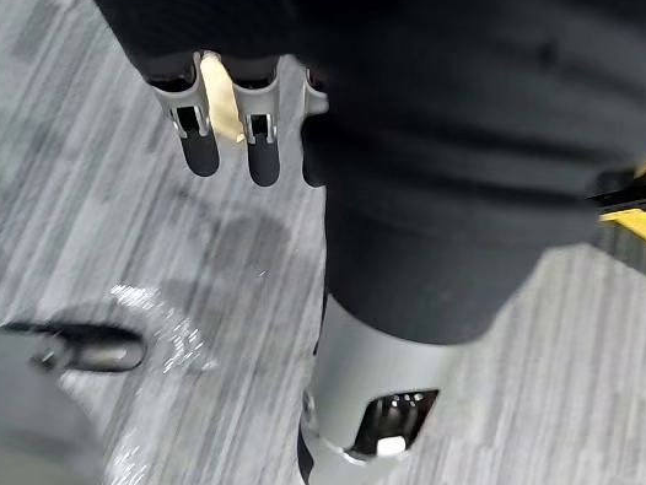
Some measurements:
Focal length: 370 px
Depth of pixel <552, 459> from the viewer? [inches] Looks like 29.9 in.
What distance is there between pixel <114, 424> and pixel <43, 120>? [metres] It comes to 0.481 m.
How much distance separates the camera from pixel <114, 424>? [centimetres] 53.5 cm, roughly.
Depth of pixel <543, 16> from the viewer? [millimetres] Around 46 mm.
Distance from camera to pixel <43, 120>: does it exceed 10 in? Yes
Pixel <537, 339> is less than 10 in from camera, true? No
